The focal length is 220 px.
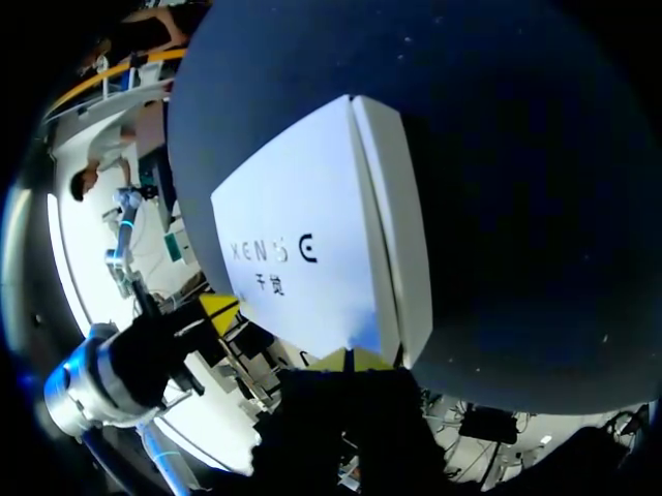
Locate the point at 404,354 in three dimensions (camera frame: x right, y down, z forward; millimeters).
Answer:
(32, 49, 108)

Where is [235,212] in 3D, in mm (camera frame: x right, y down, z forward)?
(-91, -43, 158)

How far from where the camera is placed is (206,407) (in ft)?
7.781

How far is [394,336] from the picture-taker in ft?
0.332

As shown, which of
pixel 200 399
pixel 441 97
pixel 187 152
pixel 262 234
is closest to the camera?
pixel 441 97

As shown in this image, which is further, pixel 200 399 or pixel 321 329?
pixel 200 399

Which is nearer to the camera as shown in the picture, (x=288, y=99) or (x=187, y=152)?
(x=288, y=99)

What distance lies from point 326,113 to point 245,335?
2.921 metres

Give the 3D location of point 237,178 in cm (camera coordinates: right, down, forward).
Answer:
(-8.5, -6.8, 14.4)

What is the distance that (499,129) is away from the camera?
66 mm

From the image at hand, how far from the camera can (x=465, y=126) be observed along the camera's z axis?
0.247 feet

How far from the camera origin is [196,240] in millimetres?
500

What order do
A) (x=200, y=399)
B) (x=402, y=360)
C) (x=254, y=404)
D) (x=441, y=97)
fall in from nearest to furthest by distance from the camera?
1. (x=441, y=97)
2. (x=402, y=360)
3. (x=200, y=399)
4. (x=254, y=404)

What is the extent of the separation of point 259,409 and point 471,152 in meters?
4.347

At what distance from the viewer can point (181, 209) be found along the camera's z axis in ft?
1.728

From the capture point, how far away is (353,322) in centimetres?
10.4

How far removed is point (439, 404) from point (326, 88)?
45.46 inches

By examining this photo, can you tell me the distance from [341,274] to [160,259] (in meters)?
3.286

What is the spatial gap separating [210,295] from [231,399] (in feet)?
12.578

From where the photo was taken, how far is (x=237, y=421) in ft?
8.993

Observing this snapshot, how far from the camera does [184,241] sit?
6.986 feet

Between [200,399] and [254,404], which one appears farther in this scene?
[254,404]

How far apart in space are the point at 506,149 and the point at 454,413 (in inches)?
47.85
